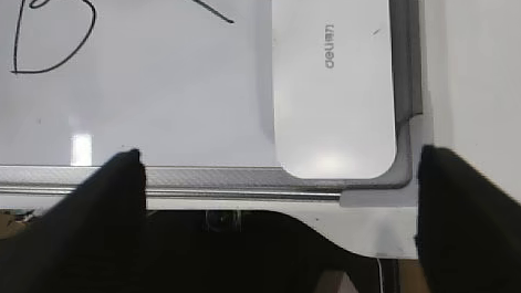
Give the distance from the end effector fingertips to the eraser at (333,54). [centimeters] My estimate: 16 centimetres.
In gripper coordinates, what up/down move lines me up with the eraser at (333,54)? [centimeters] The gripper should go 3 centimetres down.
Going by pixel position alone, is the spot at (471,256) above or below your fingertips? In the photo, the spot at (471,256) is below the fingertips.
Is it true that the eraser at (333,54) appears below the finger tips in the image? No.
